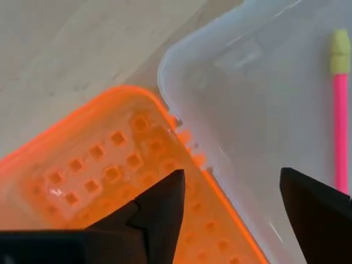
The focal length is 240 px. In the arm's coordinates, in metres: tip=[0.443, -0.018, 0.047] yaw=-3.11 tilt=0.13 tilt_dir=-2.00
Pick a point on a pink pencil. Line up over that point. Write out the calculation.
Pink pencil: at (339, 125)
Where the gripper would land: (221, 147)
Gap right in the picture ≈ 0.075 m
Gap up in the picture ≈ 0.015 m
Picture right, in the arm's axes = (cos(yaw), sin(yaw)) = (cos(-3.11), sin(-3.11)) = (-1.000, -0.032)
Picture up, in the arm's axes = (-sin(yaw), cos(yaw)) = (0.032, -1.000)
Move = gap right × picture right + gap up × picture up = 0.075 × (-1.000, -0.032) + 0.015 × (0.032, -1.000) = (-0.075, -0.017) m
Target = tip + move = (0.443, -0.018) + (-0.075, -0.017) = (0.368, -0.035) m
Distance to move = √((-0.075)² + (-0.017)²) = 0.077 m
Already lined up (within 0.02 m)? 0.077 ≥ 0.02, so no
